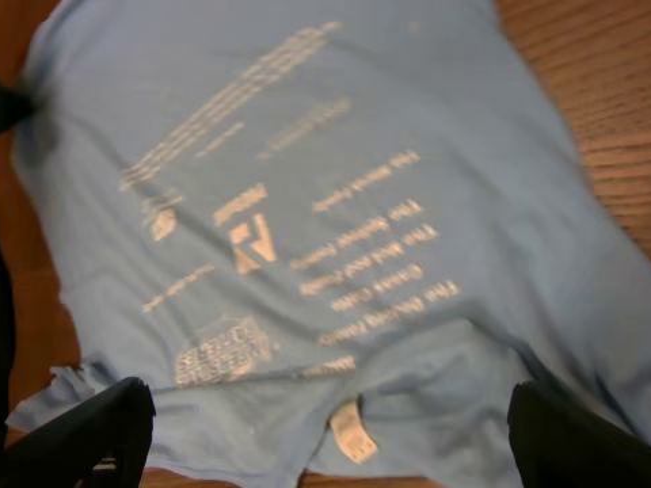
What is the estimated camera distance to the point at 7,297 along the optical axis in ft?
1.745

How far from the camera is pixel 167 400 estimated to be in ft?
1.320

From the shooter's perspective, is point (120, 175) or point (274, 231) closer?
point (274, 231)

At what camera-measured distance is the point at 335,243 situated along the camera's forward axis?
327mm

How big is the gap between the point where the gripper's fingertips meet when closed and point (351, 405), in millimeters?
235

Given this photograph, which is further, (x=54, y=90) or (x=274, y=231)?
(x=54, y=90)

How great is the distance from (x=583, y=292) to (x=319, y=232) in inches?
7.00

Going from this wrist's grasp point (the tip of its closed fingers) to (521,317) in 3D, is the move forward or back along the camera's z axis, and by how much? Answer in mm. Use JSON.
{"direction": "forward", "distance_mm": 171}

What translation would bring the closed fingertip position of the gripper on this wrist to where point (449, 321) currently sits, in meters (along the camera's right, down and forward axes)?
(0.080, 0.016, 0.191)

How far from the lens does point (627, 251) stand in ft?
0.790

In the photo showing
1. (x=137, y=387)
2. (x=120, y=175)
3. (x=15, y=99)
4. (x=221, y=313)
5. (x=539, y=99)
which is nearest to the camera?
(x=137, y=387)

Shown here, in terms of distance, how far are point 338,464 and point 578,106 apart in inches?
11.11

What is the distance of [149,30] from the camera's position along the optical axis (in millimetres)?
426

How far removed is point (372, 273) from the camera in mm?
313

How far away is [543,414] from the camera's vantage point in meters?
0.080

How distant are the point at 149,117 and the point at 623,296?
40.9 centimetres

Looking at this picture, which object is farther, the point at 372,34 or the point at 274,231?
the point at 274,231

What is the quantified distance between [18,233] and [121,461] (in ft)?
1.820

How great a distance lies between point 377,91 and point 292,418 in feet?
0.826

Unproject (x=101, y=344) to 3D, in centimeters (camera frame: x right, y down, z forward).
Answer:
(-22.9, 10.3, 45.0)

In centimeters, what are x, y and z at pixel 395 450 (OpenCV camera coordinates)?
(4.7, 13.9, 29.5)

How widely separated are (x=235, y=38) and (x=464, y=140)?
22.0cm

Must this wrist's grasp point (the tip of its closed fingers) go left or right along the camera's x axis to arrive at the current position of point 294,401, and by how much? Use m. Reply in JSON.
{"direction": "left", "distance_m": 0.024}

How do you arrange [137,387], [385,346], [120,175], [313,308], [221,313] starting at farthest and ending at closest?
[120,175] > [221,313] > [313,308] > [385,346] > [137,387]

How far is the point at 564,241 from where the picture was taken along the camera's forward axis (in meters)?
0.255

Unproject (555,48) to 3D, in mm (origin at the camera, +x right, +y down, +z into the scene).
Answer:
(138, -117, 260)

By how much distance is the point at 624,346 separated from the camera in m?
0.240
